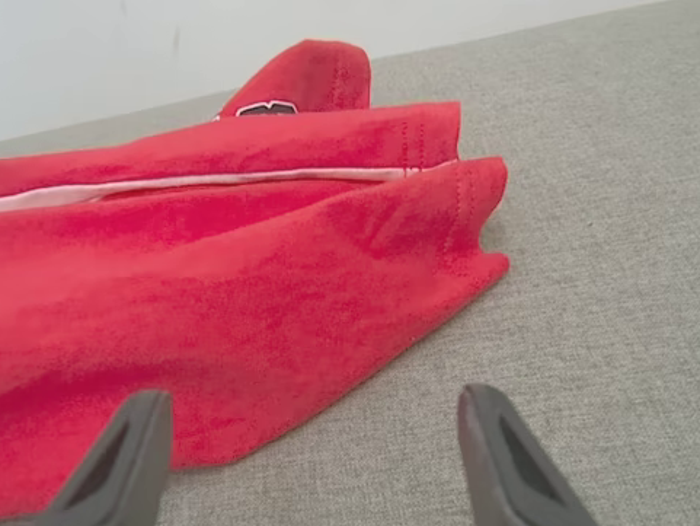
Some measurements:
the spot at pixel (42, 350) camera distance (cm): 18.6
the spot at pixel (620, 491) distance from viewpoint (cm): 17.5
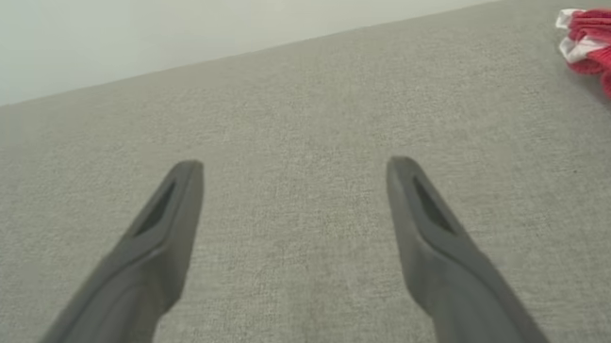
the spot at pixel (431, 242) camera distance (cm): 8.5
the spot at pixel (513, 33) distance from viewpoint (cm): 35.4
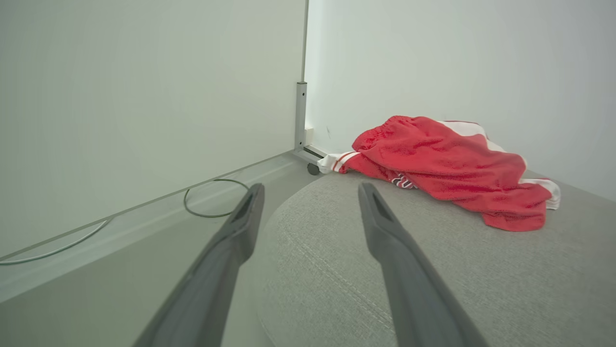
the spot at pixel (269, 236) camera distance (cm): 31.9
the spot at pixel (311, 61) distance from viewpoint (cm): 96.3
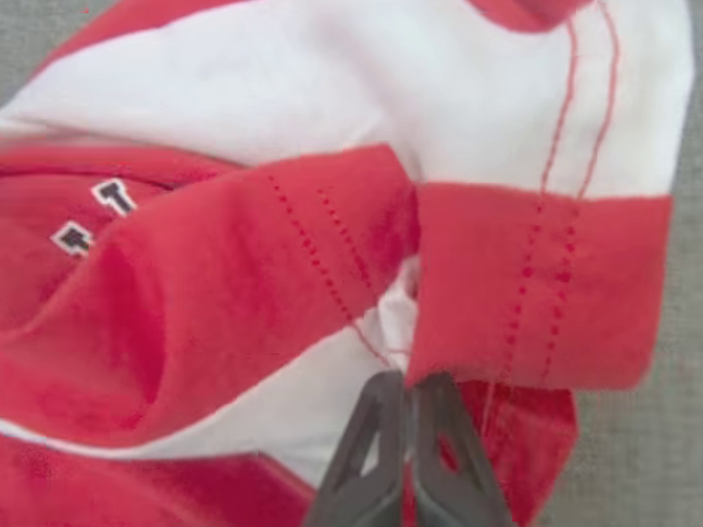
the spot at pixel (699, 156) camera distance (cm): 14.2
the spot at pixel (642, 454) distance from viewpoint (cm): 13.2
